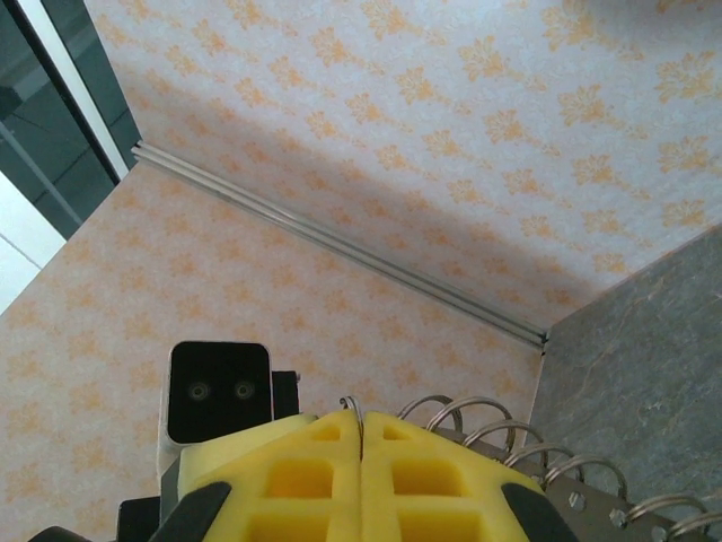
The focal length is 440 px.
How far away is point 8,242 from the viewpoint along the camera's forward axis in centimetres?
215.1

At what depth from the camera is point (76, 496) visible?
689 mm

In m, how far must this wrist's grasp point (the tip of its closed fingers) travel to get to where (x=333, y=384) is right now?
0.762

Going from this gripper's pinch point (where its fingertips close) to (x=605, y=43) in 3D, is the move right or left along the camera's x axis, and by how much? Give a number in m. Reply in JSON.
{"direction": "right", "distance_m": 0.236}

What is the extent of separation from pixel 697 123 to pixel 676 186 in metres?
0.090

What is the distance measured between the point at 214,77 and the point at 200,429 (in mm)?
663

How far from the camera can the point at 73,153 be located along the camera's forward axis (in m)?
2.934

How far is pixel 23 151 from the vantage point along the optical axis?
224.7 cm

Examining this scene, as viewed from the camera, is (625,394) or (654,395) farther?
(625,394)

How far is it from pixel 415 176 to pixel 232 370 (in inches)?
22.10

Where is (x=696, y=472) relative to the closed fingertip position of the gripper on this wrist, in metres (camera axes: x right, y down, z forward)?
(0.307, 0.155, 0.313)

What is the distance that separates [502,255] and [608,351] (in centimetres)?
22.9

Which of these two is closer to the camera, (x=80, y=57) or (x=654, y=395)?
(x=654, y=395)

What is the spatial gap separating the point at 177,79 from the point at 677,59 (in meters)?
0.703

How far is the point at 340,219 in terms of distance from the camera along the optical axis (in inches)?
35.10

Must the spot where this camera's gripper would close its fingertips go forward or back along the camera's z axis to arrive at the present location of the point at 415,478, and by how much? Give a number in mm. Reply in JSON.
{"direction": "back", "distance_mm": 22}

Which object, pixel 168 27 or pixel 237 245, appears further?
pixel 237 245

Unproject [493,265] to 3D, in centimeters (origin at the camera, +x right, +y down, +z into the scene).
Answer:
(23.4, -0.3, 80.7)

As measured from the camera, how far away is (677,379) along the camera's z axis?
0.479m

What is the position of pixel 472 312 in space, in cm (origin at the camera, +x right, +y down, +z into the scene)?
(22.3, 9.4, 92.2)

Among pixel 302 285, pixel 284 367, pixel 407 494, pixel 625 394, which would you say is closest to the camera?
pixel 407 494

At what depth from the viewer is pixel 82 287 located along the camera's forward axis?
2.713ft

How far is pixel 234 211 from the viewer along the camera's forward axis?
945 mm

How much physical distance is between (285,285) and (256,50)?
1.446ft

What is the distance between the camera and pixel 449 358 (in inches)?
35.00

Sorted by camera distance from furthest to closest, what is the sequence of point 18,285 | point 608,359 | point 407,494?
point 18,285, point 608,359, point 407,494

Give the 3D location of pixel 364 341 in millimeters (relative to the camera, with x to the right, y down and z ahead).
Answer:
(-1, 147, 875)
